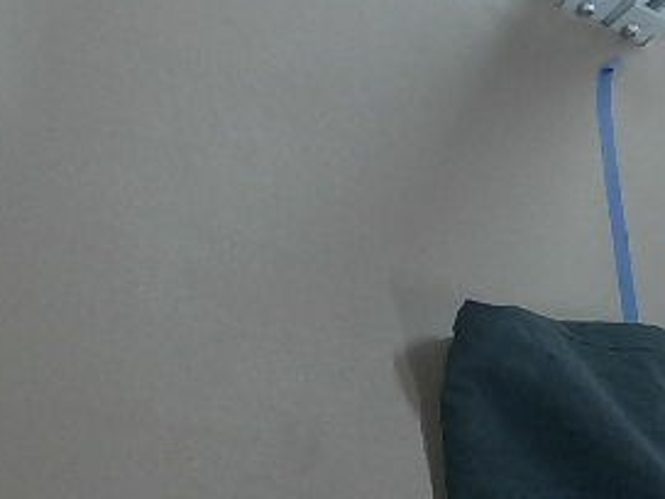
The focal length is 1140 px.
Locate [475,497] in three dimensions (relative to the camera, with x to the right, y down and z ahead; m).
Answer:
(0.055, 0.096, 0.437)

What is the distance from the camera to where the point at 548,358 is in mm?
478

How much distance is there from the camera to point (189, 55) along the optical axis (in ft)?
1.554

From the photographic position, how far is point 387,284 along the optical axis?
0.473m

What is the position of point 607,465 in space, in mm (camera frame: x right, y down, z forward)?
(113, 89, 467)

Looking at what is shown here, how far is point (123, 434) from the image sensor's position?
0.378 meters

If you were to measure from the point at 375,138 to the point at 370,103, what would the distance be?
0.019 meters

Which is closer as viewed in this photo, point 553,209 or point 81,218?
point 81,218

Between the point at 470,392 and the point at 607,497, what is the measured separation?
71 millimetres

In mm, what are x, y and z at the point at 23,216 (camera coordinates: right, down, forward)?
(-109, -12, 397)

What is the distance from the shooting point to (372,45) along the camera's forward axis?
0.536m

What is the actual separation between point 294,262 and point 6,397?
13.5cm

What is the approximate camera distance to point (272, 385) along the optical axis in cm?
42.0

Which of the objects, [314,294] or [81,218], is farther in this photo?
[314,294]

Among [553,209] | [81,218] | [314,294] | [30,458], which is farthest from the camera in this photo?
[553,209]

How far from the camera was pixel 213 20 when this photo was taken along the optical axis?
0.491 meters

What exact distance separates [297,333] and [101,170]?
9.6 cm

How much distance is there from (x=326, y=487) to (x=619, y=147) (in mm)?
279

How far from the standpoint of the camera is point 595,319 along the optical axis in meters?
0.533

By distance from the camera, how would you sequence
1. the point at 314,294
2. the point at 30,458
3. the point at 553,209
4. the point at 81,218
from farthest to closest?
the point at 553,209 → the point at 314,294 → the point at 81,218 → the point at 30,458

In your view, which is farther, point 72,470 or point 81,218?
point 81,218

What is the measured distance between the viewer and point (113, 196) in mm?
421
